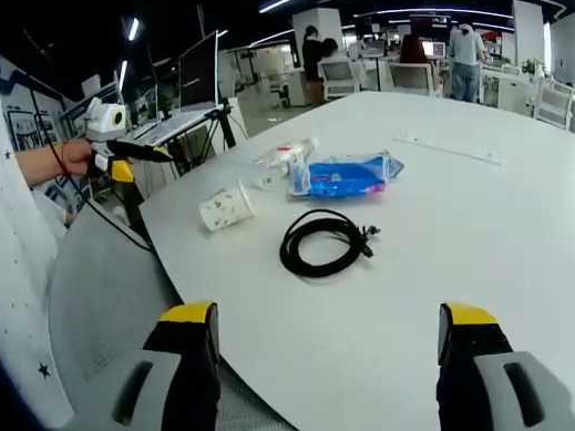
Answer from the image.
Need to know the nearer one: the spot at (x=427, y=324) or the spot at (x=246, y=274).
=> the spot at (x=427, y=324)
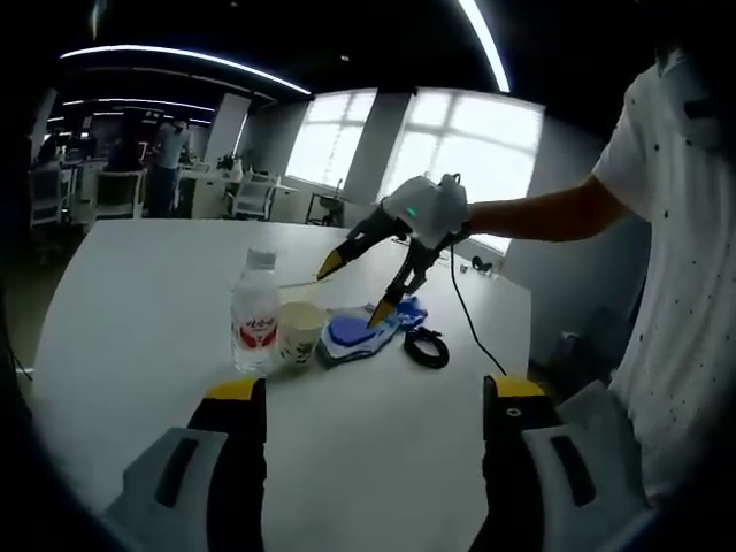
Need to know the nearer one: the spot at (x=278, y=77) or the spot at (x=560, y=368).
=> the spot at (x=560, y=368)
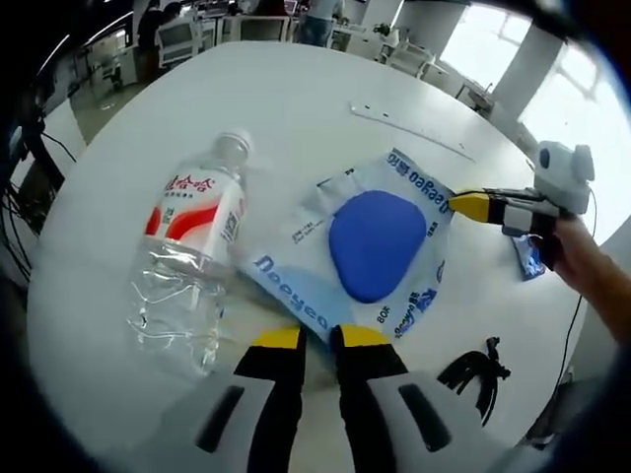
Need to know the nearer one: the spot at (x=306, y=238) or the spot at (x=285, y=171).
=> the spot at (x=306, y=238)
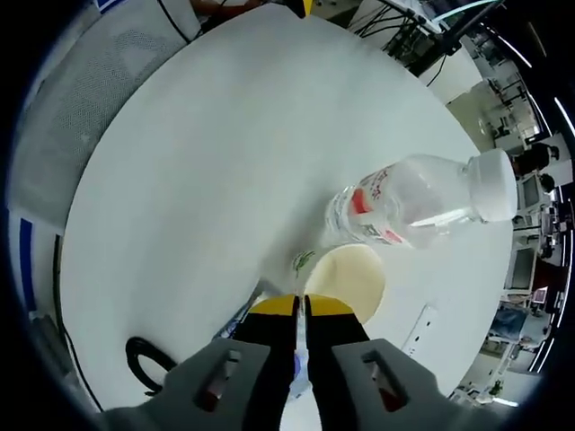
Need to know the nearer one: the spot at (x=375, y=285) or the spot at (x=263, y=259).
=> the spot at (x=375, y=285)
